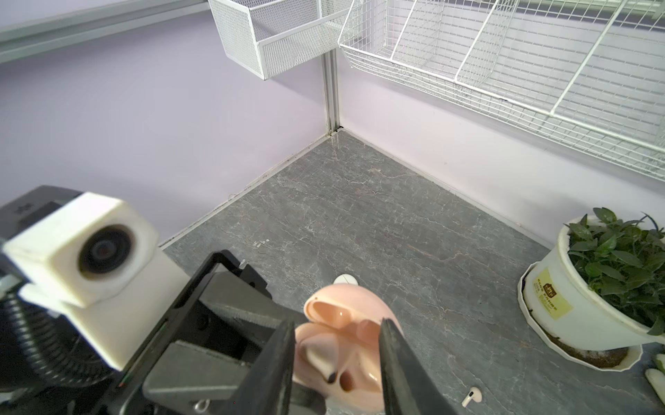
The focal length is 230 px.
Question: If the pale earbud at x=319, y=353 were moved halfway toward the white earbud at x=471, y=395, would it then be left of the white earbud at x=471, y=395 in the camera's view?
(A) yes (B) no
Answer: (A) yes

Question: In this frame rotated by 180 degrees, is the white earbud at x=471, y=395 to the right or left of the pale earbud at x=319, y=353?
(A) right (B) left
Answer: (B) left

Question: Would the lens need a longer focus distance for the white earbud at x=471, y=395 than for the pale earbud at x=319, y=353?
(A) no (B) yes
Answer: (B) yes

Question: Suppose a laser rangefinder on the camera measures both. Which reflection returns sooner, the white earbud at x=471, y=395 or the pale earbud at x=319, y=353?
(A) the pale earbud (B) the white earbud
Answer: (A) the pale earbud

